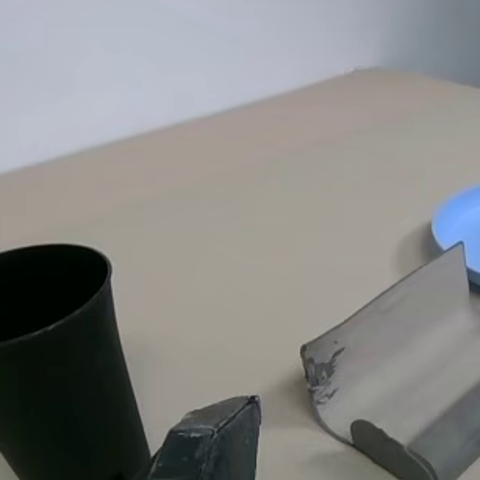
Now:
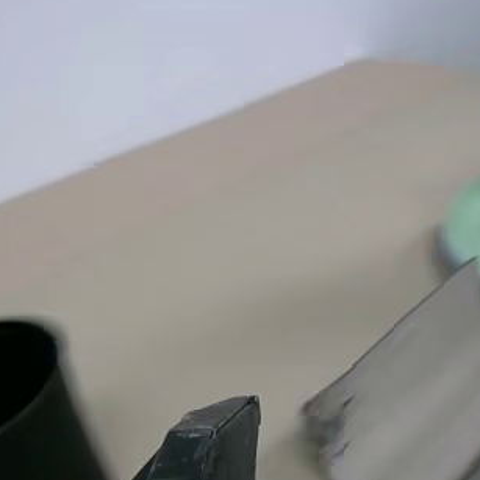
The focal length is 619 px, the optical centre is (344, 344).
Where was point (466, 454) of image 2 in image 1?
[439, 404]
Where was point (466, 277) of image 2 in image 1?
[451, 259]
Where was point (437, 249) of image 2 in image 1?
[425, 239]
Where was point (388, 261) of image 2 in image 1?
[381, 246]
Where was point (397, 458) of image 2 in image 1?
[379, 405]
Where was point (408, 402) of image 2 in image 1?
[391, 361]
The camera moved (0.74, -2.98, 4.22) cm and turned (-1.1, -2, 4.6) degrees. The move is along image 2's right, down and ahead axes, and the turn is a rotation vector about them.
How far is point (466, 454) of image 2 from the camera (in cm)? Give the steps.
Match in image 1: (439, 404)
Lens distortion: small
Without the rotation = (439, 404) rotated by (1.1, 2, -4.6) degrees = (465, 384)
Disparity in y = 384 - 454 = -70 px
Pixels from centre = 384 - 344 = 40 px
Depth = (focal length * move down - pixels from centre * move ahead) / disparity = (619 * (-2.98) - 40 * 4.22) / (-70) = (-1844.62 - 168.8) / (-70) = -2013.42 / (-70) = 28.8 cm
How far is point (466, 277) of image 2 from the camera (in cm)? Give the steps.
Match in image 1: (451, 259)
Lens distortion: small
Without the rotation = (451, 259) rotated by (1.1, 2, -4.6) degrees = (466, 237)
Disparity in y = 237 - 277 = -40 px
Pixels from centre = 237 - 344 = -107 px
Depth = (focal length * move down - pixels from centre * move ahead) / disparity = (619 * (-2.98) - (-107) * 4.22) / (-40) = (-1844.62 - (-451.54)) / (-40) = -1393.08 / (-40) = 34.8 cm
